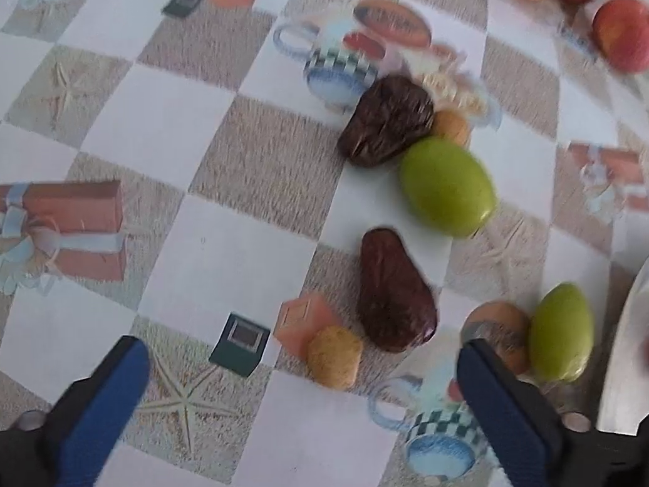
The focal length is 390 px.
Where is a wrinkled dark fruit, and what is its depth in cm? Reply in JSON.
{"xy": [395, 306], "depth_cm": 14.8}
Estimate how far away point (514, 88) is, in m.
0.220
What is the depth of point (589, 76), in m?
0.237
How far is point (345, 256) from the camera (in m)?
0.180
